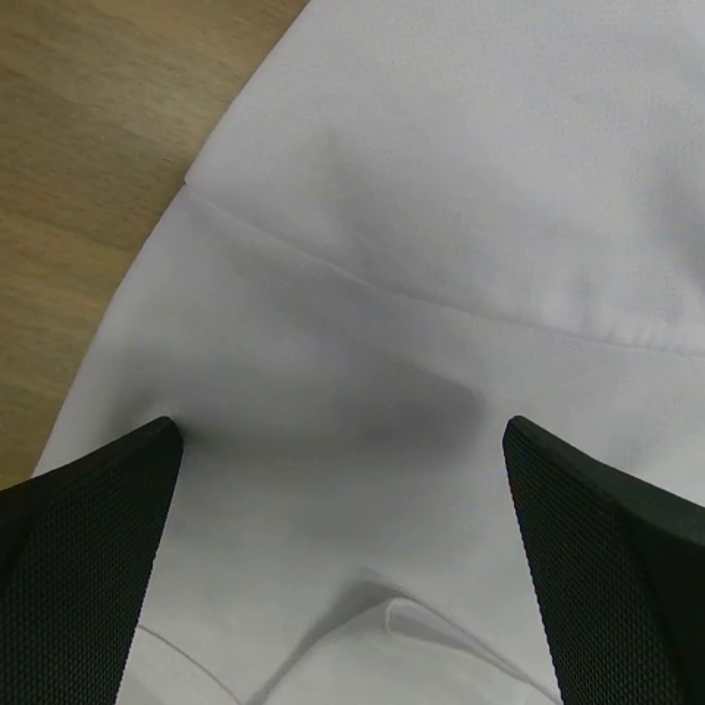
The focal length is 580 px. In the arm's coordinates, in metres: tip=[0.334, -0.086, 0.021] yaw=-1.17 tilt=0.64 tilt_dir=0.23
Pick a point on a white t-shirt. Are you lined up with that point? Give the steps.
White t-shirt: pixel (461, 216)
Spot straight below the gripper: (334, 419)
Gap right in the image ≈ 0.033 m
Gap up in the image ≈ 0.054 m
Image right, in the arm's axes = (cos(yaw), sin(yaw)) = (cos(-1.17), sin(-1.17)) = (0.390, -0.921)
Image up, in the arm's axes = (-sin(yaw), cos(yaw)) = (0.921, 0.390)
Move = gap right × image right + gap up × image up = 0.033 × (0.390, -0.921) + 0.054 × (0.921, 0.390) = (0.063, -0.009) m
Goal = tip + move = (0.334, -0.086) + (0.063, -0.009) = (0.397, -0.095) m
Distance to move = √(0.063² + (-0.009)²) = 0.064 m
Lined up (within 0.02 m)? 0.064 ≥ 0.02, so no
